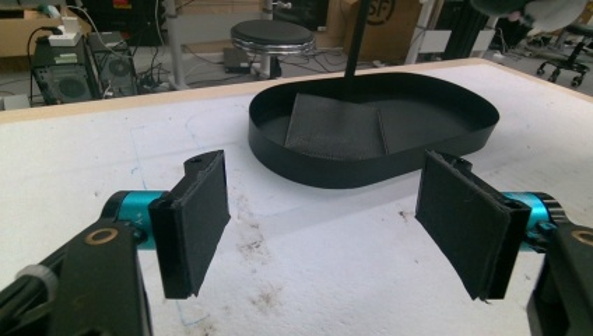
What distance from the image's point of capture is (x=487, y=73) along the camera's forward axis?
563 millimetres

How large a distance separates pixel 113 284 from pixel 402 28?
9.152 feet

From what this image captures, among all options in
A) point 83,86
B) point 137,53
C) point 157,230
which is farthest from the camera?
point 137,53

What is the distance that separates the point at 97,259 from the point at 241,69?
7.362 feet

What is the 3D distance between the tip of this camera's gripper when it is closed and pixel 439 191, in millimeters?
40

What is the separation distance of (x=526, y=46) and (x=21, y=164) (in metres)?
4.244

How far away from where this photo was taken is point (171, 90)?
177.1cm

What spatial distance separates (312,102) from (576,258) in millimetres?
297

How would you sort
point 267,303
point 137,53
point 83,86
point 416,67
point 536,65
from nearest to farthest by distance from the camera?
1. point 267,303
2. point 416,67
3. point 83,86
4. point 137,53
5. point 536,65

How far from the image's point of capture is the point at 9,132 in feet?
0.907

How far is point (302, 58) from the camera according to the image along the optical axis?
2539 millimetres

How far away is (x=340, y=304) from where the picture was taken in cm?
17.5

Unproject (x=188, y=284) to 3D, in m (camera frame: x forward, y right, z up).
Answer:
(0.079, -0.028, -0.031)

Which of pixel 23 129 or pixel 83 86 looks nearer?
pixel 23 129

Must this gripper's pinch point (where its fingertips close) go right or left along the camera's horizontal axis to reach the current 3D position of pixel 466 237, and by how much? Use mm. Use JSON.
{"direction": "right", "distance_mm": 37}

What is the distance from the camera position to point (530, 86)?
0.529 meters

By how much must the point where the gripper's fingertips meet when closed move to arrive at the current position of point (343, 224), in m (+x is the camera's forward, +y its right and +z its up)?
(0.111, 0.025, -0.034)

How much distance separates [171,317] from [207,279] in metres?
0.027

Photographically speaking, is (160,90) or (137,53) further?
(137,53)

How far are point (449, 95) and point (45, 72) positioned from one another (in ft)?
4.420

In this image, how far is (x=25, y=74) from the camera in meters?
1.723

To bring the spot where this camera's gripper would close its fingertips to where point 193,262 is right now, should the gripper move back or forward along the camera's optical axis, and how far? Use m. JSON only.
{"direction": "back", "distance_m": 0.033}

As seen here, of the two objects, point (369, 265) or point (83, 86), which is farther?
point (83, 86)

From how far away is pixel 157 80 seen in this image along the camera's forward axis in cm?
181.6

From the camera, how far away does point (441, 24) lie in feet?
7.230

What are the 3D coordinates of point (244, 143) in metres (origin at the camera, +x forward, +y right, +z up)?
(0.298, -0.052, 0.024)

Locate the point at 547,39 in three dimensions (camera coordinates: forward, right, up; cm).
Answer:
(322.9, 268.7, 137.3)
